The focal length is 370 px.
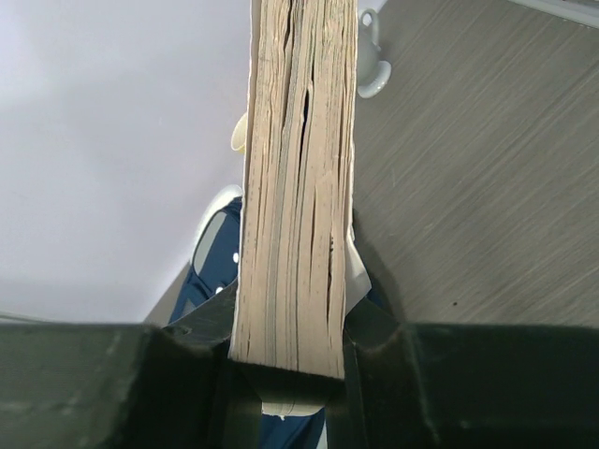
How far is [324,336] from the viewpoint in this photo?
0.267ft

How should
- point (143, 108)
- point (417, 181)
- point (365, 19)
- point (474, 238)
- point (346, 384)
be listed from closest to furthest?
point (346, 384) < point (474, 238) < point (417, 181) < point (365, 19) < point (143, 108)

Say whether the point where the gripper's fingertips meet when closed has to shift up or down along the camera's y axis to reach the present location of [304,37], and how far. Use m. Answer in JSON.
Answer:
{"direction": "up", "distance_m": 0.066}

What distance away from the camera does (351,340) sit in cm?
7.0

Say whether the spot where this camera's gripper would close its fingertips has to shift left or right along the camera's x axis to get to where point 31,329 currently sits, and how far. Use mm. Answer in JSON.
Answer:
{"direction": "left", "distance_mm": 23}

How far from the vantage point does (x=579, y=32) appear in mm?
355

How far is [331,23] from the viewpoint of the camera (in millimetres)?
96

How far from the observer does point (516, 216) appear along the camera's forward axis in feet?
1.122

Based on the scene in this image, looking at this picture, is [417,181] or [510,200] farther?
[417,181]

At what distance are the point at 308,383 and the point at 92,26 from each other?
2.268 ft

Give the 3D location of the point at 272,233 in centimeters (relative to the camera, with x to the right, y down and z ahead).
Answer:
(-0.6, 0.2, 8.5)

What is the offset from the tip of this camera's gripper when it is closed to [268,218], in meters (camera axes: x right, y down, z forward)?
(-0.005, -0.019, -0.065)

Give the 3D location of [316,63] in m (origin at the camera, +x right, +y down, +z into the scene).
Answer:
(0.004, -0.041, 0.093)

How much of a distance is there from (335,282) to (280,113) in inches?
1.69

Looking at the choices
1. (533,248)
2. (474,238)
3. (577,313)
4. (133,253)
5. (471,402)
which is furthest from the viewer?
(133,253)

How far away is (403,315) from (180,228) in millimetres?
640

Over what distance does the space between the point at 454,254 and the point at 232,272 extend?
0.292 m

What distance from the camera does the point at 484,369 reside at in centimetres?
3.2

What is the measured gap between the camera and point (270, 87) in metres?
0.091

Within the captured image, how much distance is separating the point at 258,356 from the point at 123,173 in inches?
30.66

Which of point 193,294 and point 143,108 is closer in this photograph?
point 193,294

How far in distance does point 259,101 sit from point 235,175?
75.3cm

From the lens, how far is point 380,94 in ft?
1.827

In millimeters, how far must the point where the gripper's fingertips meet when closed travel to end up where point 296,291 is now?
67

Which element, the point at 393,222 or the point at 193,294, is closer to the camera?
the point at 393,222

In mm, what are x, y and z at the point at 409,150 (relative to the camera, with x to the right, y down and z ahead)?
(140, -96, 473)

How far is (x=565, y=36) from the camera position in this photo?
36.5 centimetres
